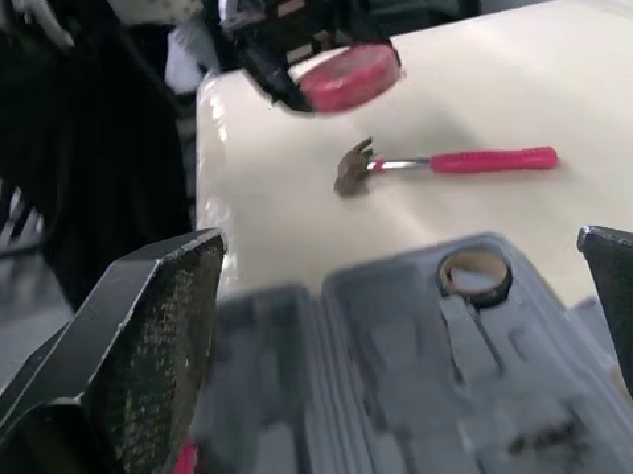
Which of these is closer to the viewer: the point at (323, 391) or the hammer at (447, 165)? the point at (323, 391)
